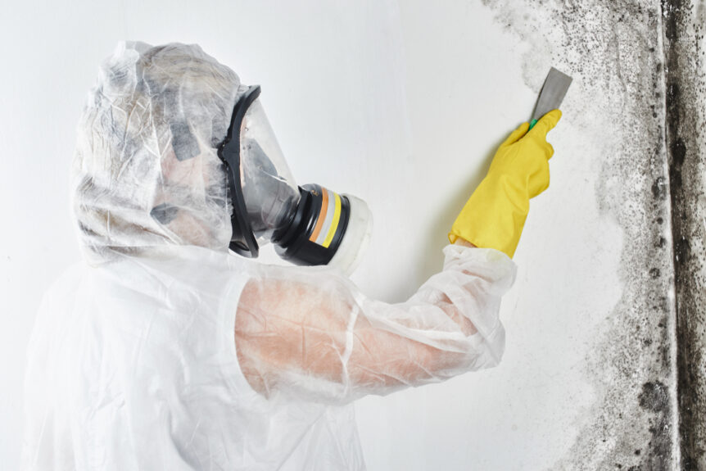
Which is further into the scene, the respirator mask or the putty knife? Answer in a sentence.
The putty knife is the more distant one.
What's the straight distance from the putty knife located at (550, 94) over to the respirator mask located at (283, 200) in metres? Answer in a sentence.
My estimate is 0.476 meters.
